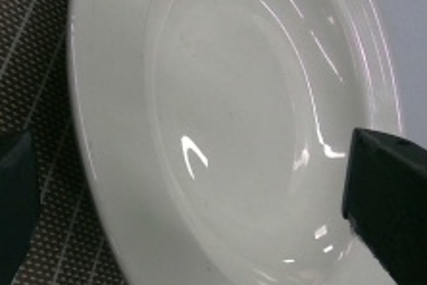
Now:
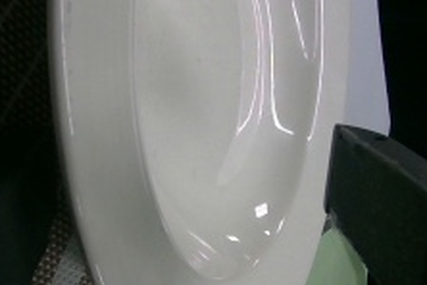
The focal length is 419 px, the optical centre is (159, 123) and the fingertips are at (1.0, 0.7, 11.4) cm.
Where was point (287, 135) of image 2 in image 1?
[339, 159]
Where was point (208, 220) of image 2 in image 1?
[263, 248]
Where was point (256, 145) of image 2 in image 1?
[309, 174]
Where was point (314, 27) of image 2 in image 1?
[348, 52]
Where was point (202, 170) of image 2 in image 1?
[258, 207]
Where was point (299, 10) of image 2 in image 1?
[324, 44]
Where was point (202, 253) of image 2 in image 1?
[261, 282]
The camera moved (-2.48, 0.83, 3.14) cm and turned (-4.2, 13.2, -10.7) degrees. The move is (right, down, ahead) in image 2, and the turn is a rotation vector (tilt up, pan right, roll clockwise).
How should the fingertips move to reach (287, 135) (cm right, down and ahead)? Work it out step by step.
Same point in image 1: (339, 159)
Lens distortion: small
Corrected for the turn = (339, 159) rotated by (4.2, -13.2, 10.7) degrees = (227, 149)
Parallax in x = 227 - 287 = -60 px
Pixels from centre = 227 - 159 = 68 px
Depth = (focal length * move right - pixels from centre * move ahead) / parallax = (419 * (-2.48) - 68 * 3.14) / (-60) = (-1039.12 - 213.52) / (-60) = -1252.64 / (-60) = 20.9 cm
Right of the camera = (x - centre x) * depth / focal length = (287 - 159) * 20.9 / 419 = 6.4 cm
Down from the camera = (y - centre y) * depth / focal length = (135 - 123) * 20.9 / 419 = 0.6 cm
From the fingertips = (right, down, depth) - fingertips = (6.4, 0.6, 20.9) - (1.0, 0.7, 11.4) = (5.4, -0.1, 9.5) cm
Between the fingers? no
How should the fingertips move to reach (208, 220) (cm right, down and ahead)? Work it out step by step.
Same point in image 1: (263, 248)
Lens distortion: small
Corrected for the turn = (263, 248) rotated by (4.2, -13.2, 10.7) degrees = (143, 220)
Parallax in x = 143 - 208 = -65 px
Pixels from centre = 143 - 159 = -16 px
Depth = (focal length * move right - pixels from centre * move ahead) / parallax = (419 * (-2.48) - (-16) * 3.14) / (-65) = (-1039.12 - (-50.24)) / (-65) = -988.88 / (-65) = 15.2 cm
Right of the camera = (x - centre x) * depth / focal length = (208 - 159) * 15.2 / 419 = 1.8 cm
Down from the camera = (y - centre y) * depth / focal length = (220 - 123) * 15.2 / 419 = 3.5 cm
From the fingertips = (right, down, depth) - fingertips = (1.8, 3.5, 15.2) - (1.0, 0.7, 11.4) = (0.8, 2.8, 3.8) cm
Between the fingers? no
